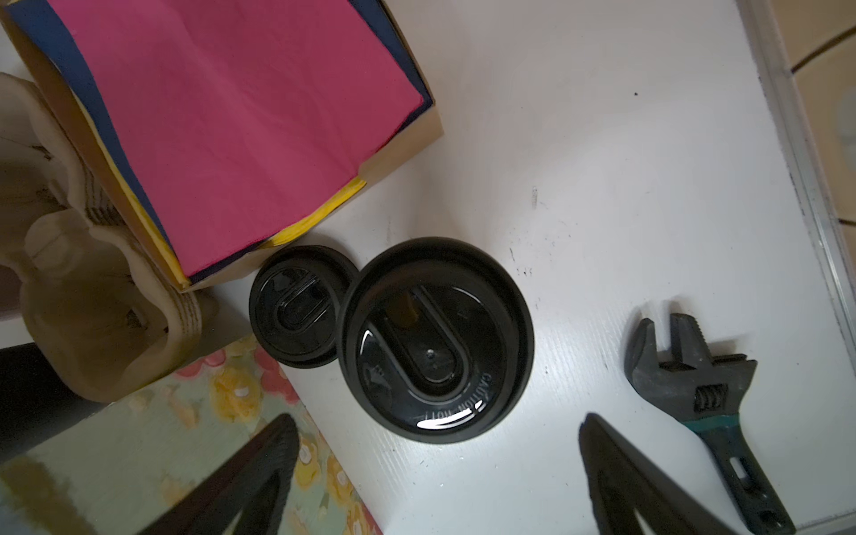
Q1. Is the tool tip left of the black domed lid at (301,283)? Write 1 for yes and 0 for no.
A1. 0

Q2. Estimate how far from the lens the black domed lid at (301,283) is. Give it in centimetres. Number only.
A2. 22.4

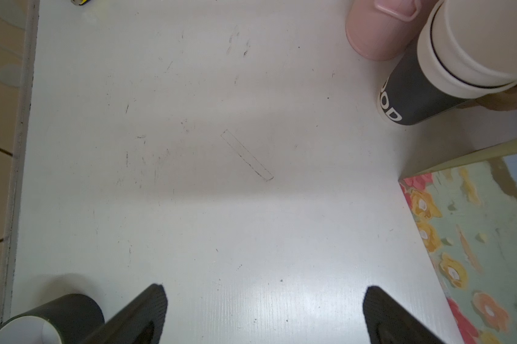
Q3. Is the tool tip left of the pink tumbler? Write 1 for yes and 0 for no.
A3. 1

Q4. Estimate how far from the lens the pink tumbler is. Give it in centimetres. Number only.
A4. 23.2

